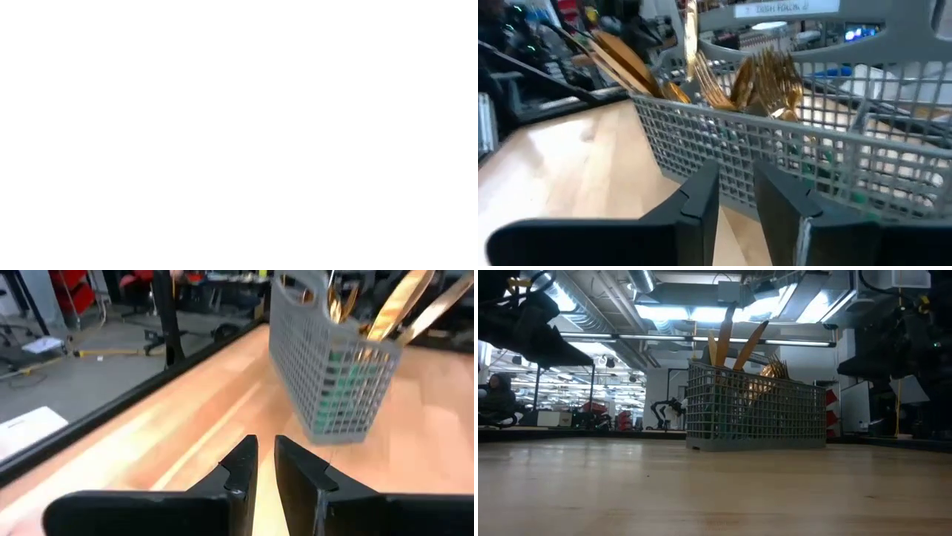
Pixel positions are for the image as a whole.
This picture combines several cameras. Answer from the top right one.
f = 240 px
the spot at (852, 173) depth (from camera)	6 inches
direct distance the spot at (591, 164)–the spot at (793, 189)	16 inches
sensor-to-spot at (777, 215) distance	3 inches
the spot at (850, 177) camera distance	6 inches
measured depth of the spot at (719, 124)	8 inches
